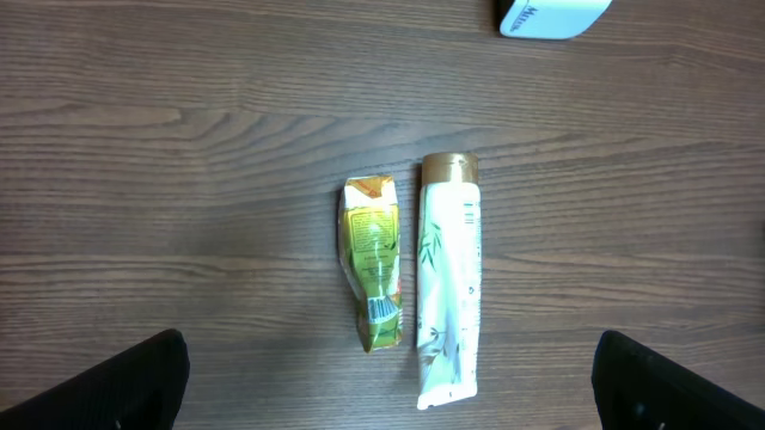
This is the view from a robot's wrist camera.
How far does the hand need to go straight ahead to be even with the tube at pixel (450, 195)?
A) 0.046 meters B) 0.077 meters C) 0.215 meters D) 0.128 meters
C
The tube at pixel (450, 195), left of the hand or right of it?
A) left B) right
B
